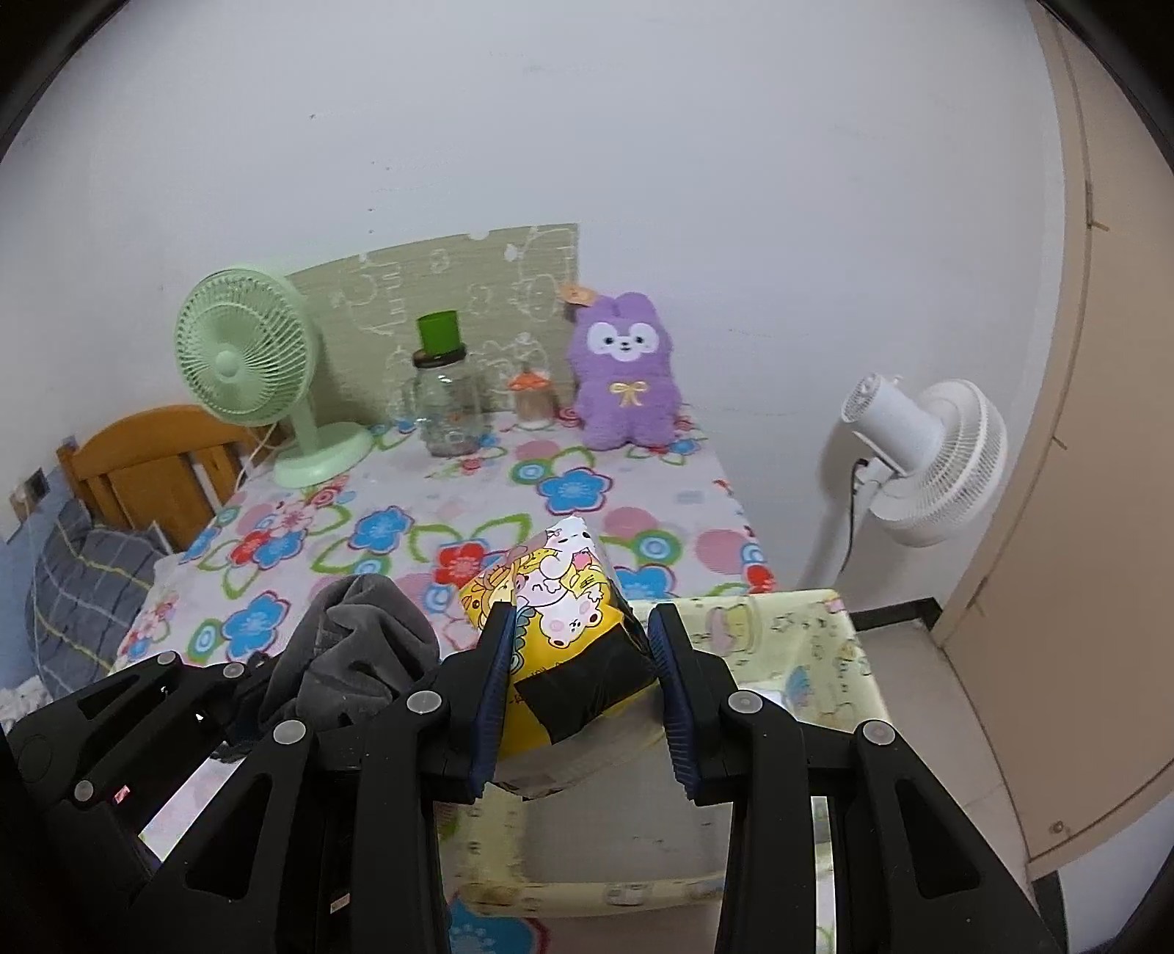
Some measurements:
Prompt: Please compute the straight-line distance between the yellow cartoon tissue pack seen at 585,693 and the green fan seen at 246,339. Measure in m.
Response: 0.532

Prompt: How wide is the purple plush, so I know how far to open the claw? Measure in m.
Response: 0.121

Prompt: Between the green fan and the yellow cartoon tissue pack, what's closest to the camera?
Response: yellow cartoon tissue pack

